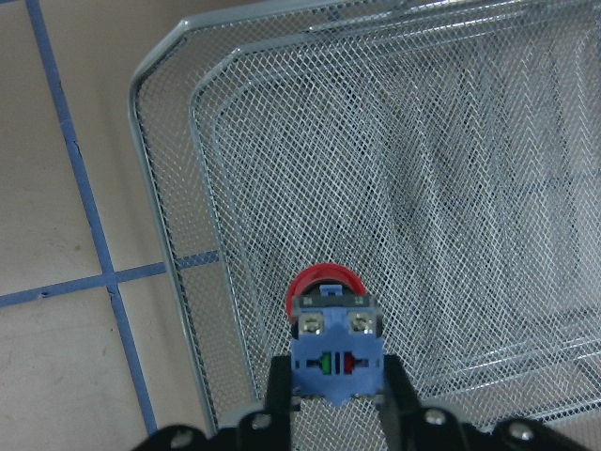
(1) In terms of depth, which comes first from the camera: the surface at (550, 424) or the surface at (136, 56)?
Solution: The surface at (550, 424)
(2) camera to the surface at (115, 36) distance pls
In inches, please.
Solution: 14.0 inches
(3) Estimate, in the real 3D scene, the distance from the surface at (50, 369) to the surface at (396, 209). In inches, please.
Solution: 13.2 inches
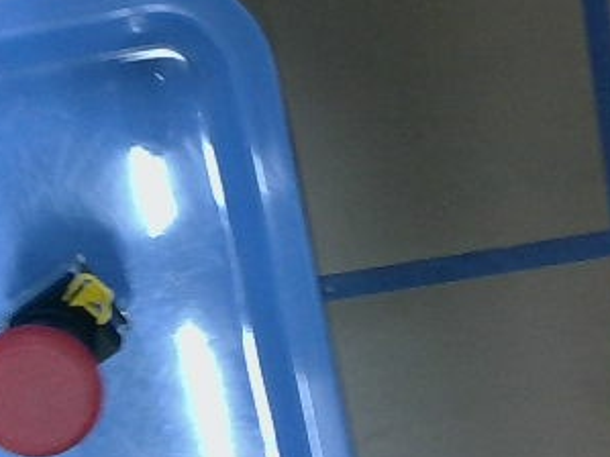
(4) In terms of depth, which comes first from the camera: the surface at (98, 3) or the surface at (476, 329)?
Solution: The surface at (98, 3)
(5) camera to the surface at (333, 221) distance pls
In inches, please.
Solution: 13.7 inches
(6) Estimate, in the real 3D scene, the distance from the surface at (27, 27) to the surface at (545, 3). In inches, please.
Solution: 7.1 inches
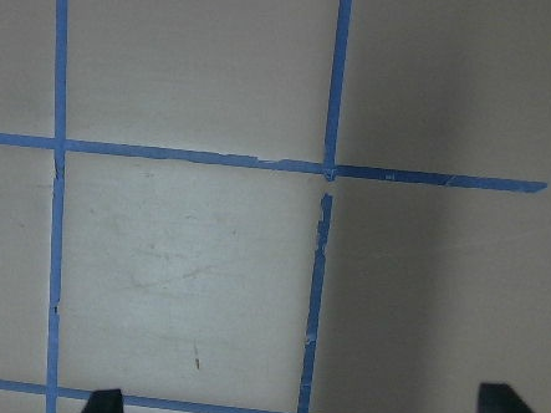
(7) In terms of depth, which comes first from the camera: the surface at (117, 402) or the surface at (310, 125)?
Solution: The surface at (117, 402)
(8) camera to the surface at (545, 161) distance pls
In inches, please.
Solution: 19.4 inches
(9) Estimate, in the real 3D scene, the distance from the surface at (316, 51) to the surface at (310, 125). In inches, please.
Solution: 2.4 inches
